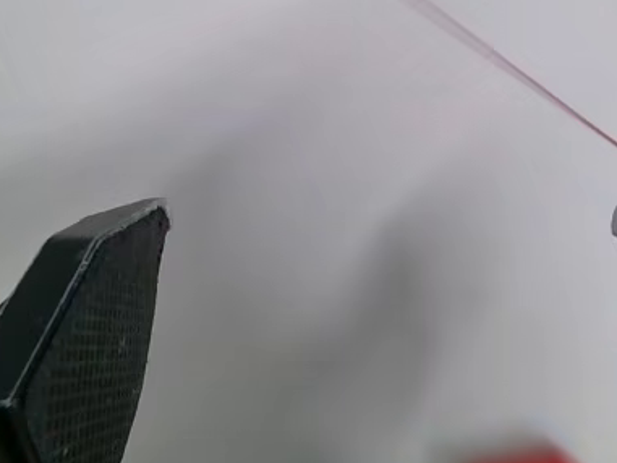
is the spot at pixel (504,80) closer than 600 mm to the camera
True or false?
True
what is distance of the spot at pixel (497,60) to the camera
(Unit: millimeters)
Roughly 256 mm from the viewpoint.
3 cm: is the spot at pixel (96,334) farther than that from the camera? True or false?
True
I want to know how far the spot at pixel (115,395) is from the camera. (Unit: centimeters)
About 7.9 cm.
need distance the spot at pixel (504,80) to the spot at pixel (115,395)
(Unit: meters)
It comes to 0.216 m.
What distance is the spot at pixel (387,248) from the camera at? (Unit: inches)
Its depth is about 7.9 in.
